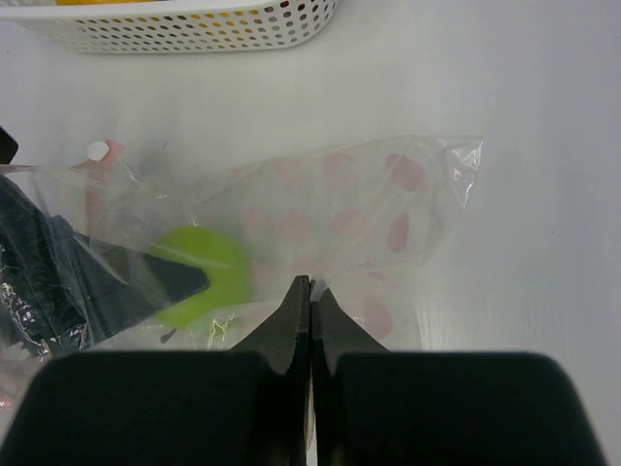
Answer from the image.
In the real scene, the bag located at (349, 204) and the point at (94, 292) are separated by 187 mm, point to point.
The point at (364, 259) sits 297 mm from the camera.
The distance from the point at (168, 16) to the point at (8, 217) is 191 mm.
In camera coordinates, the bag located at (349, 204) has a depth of 305 mm.
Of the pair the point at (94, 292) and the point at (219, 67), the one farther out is the point at (219, 67).
